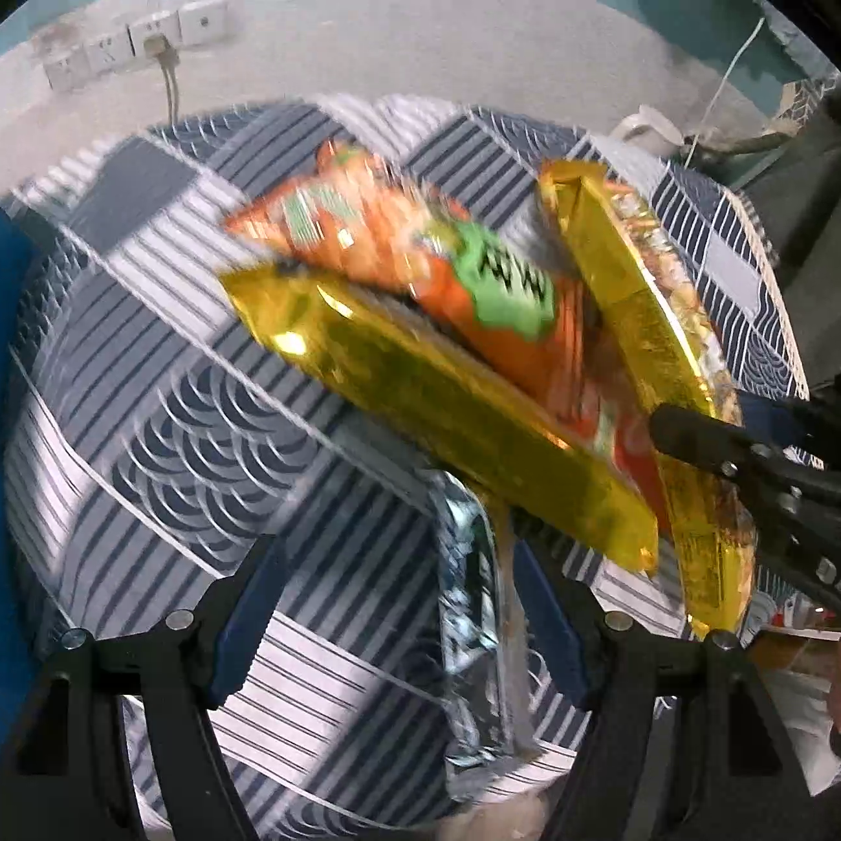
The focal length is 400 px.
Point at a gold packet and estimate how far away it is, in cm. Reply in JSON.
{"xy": [369, 349], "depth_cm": 13.7}
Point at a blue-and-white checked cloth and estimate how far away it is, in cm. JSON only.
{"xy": [164, 442], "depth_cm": 14.3}
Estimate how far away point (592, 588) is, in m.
0.176
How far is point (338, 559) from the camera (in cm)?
15.8
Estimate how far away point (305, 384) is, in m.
0.168
